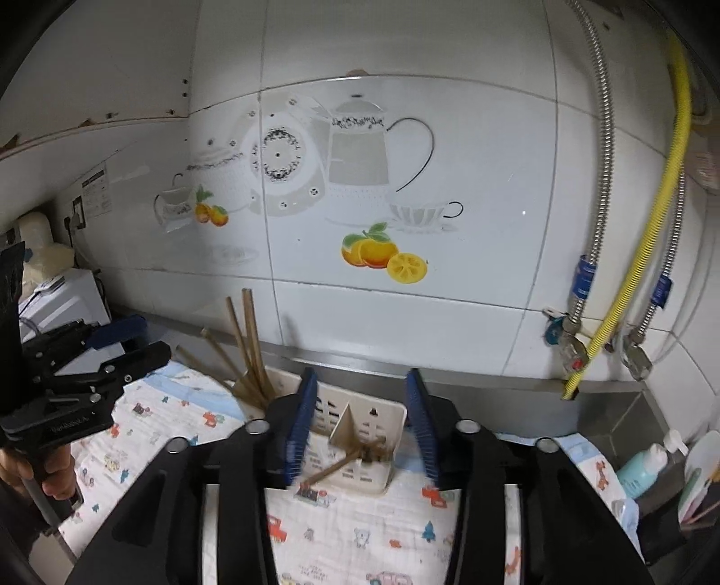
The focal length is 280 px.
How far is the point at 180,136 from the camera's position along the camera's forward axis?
280mm

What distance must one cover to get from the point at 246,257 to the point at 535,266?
368 millimetres

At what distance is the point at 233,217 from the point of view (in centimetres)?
32.9

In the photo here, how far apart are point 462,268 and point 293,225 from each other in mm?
205

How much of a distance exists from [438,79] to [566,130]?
0.146 metres

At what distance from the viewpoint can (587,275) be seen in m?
0.221

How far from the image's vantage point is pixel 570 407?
0.322 metres

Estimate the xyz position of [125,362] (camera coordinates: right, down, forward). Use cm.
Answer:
(-14.3, 3.4, 12.2)

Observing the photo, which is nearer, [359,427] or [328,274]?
[359,427]

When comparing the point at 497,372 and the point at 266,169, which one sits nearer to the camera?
the point at 266,169

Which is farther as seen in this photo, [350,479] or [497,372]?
[497,372]

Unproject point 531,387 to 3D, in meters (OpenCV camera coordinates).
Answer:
(0.246, 0.116, 0.329)

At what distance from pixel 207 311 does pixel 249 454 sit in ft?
1.409

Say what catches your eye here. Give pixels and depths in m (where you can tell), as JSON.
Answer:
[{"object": "holder", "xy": [356, 441], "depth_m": 0.295}, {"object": "white appliance", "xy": [63, 302]}]

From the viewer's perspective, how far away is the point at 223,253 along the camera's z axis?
0.361 m

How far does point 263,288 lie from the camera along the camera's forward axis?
375 mm

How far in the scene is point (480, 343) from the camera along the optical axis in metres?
0.336

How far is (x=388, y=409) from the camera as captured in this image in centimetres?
28.6
